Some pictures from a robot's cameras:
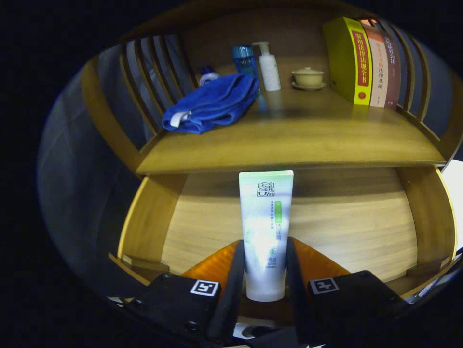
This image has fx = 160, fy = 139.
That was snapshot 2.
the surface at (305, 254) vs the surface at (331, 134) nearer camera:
The surface at (305, 254)
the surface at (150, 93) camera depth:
11.7 inches
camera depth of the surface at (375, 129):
5.5 inches
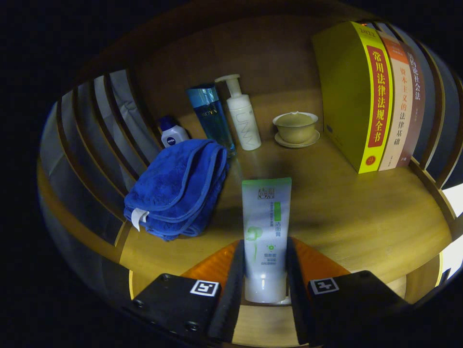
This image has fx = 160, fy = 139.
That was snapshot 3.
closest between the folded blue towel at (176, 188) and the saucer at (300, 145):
The folded blue towel
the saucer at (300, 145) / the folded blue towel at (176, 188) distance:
8.6 inches
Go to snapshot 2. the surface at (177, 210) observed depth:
13.4 inches
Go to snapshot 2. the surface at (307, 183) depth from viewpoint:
10.8 inches
